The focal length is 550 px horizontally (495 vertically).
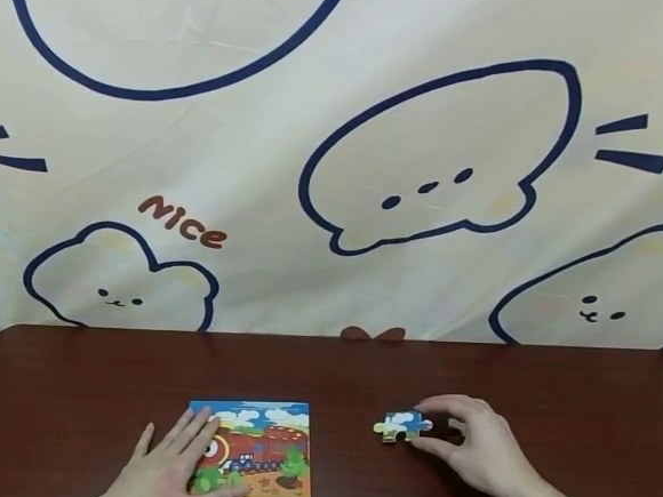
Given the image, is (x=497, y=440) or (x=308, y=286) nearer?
(x=497, y=440)

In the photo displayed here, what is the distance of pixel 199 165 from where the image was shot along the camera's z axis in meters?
0.55

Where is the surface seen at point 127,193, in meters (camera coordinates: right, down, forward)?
(-0.221, -0.068, 0.575)

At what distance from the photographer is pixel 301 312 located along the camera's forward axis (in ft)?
2.39

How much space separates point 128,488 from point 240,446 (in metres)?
0.14

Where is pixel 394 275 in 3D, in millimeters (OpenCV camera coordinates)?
(75, 39, 706)

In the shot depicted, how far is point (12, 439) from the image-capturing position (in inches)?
22.29

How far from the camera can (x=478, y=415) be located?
55.8cm

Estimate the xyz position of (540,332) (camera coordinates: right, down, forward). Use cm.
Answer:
(26.3, 12.3, 75.4)

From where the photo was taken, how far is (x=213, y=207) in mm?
584

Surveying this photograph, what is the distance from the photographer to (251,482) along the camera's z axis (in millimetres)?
551

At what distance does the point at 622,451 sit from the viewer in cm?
63.2

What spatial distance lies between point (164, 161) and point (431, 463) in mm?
462

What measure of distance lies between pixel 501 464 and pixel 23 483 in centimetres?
49.4

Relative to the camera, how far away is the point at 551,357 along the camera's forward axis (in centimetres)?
75.9

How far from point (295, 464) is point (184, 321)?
0.896 feet

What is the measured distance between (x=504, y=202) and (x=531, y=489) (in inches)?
12.88

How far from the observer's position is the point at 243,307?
2.345 ft

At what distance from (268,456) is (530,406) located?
320 mm
